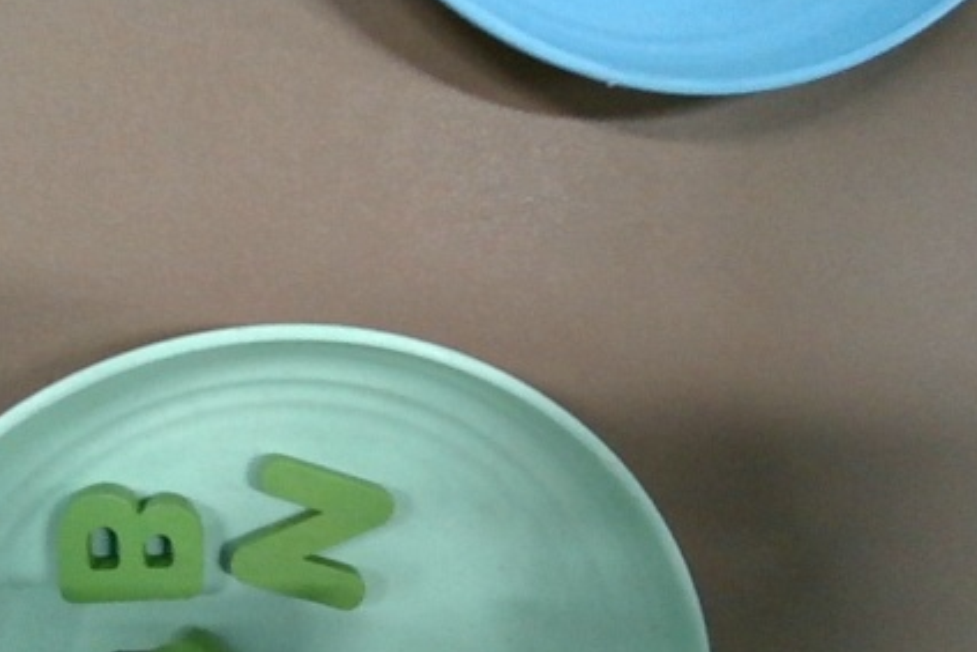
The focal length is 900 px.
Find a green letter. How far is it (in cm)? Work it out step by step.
Position in the image: (273, 558)
Endpoints: (288, 596), (329, 471)
Size in the image = sqrt((329 - 288)**2 + (596 - 471)**2) = 132 px
Real size ~ 2.9 cm
Depth = focal length * real size / size in the image = 900 * 2.9 / 132 = 19.8 cm
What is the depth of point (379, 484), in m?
0.20
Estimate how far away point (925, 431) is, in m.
0.23
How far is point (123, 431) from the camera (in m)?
0.18
